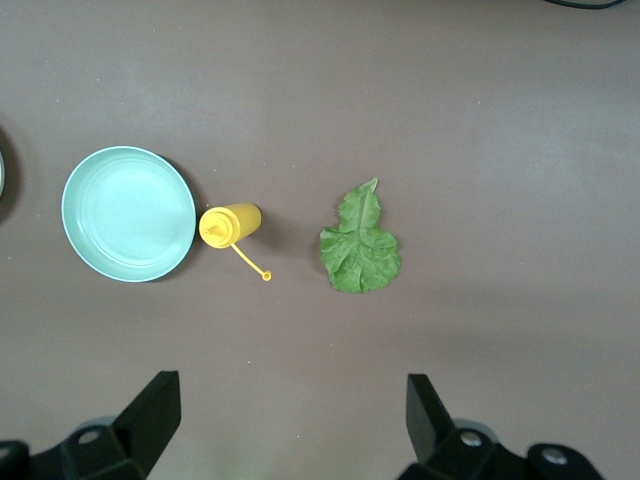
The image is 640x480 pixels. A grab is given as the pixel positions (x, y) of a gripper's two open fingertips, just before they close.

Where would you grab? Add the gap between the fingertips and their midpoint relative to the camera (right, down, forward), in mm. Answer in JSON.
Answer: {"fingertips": [[148, 214], [206, 225]], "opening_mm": 89, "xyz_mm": [-218, -32, 580]}

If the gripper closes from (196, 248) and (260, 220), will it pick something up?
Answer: Yes

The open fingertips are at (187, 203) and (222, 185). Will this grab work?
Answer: No

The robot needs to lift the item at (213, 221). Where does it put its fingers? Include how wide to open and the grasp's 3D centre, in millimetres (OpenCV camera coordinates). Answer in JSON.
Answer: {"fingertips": [[219, 256], [253, 237]], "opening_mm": 47, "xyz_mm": [-103, 6, 460]}

